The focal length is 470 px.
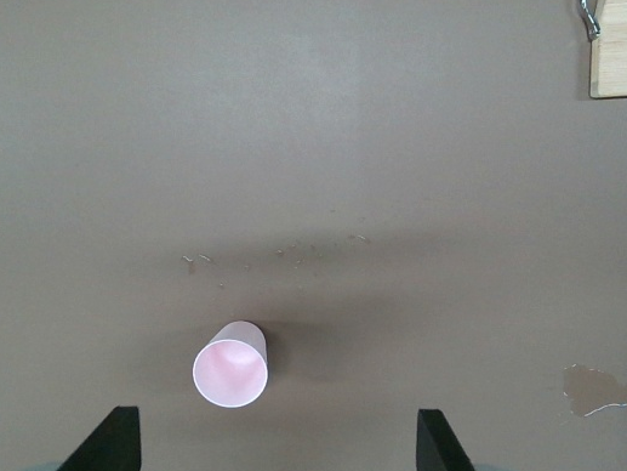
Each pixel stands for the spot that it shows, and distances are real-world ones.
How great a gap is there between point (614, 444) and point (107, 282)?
2.154 feet

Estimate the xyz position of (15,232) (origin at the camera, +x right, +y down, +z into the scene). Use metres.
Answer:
(-0.343, -0.003, 0.534)

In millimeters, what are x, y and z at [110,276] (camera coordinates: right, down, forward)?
(-236, 48, 544)

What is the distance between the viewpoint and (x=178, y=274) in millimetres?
544

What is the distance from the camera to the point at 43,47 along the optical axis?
19.65 inches

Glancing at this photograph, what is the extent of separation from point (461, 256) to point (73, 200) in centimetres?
44.7

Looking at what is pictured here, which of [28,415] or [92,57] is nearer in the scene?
[92,57]

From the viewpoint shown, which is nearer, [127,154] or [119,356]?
[127,154]

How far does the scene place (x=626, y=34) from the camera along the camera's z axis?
497 millimetres

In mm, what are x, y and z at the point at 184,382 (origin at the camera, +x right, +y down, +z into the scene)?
(-157, 180, 568)

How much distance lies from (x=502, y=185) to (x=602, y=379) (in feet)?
0.905

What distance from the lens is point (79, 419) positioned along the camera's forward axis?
22.62 inches

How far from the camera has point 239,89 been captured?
1.668ft

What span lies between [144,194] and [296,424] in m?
0.331

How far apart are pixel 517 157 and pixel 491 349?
0.746ft

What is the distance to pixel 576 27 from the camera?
1.642 feet

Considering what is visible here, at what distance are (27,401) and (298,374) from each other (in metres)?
0.337

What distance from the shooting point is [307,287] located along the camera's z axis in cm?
54.8

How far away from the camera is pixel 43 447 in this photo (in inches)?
22.85

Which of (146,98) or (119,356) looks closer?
(146,98)

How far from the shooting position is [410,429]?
581 millimetres
